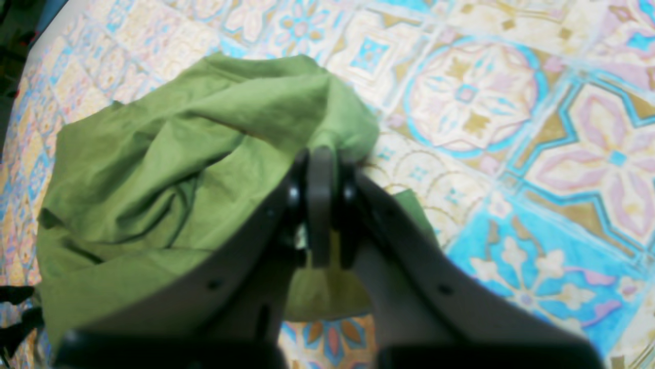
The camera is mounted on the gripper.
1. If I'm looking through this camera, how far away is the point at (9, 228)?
540 mm.
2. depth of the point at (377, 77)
229 mm.
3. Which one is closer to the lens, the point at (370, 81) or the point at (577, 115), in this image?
The point at (577, 115).
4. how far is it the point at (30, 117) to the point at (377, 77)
820 mm.
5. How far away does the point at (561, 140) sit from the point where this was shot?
163 mm.
